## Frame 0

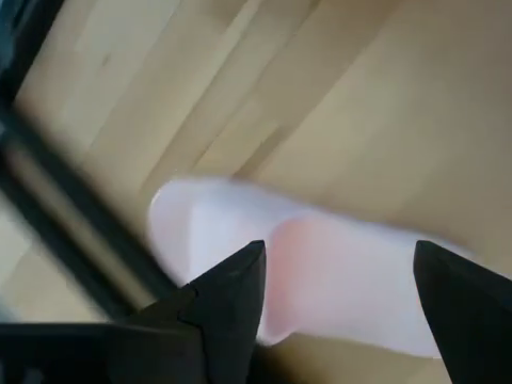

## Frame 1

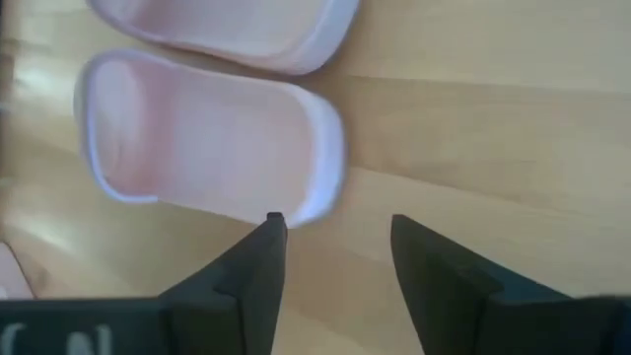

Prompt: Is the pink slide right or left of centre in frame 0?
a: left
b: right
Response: b: right

